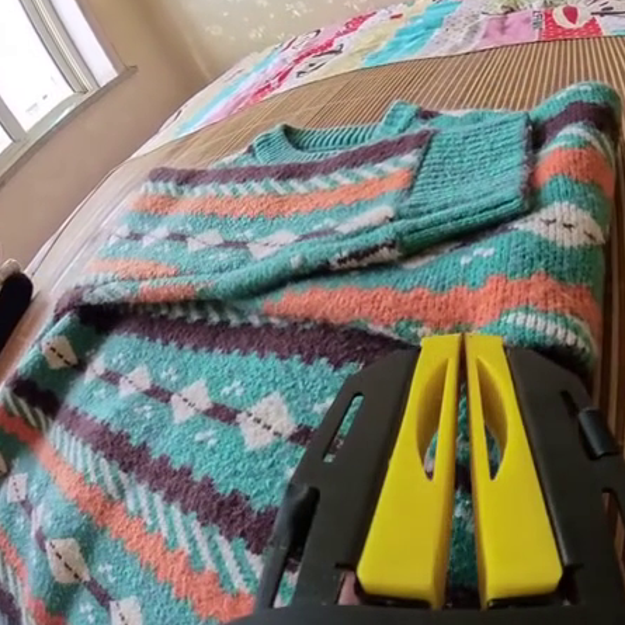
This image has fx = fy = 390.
### hey which is further back, pixel (545, 121) or pixel (209, 580)
pixel (545, 121)

### distance pixel (209, 580) and pixel (545, 121)
33 centimetres

### Give me the direct distance from pixel (507, 4) to pixel (601, 267).
95 centimetres

### How far does pixel (330, 243) lie from the point of view of this shot?
24 centimetres

### Let me know the depth of pixel (601, 267).
16 centimetres

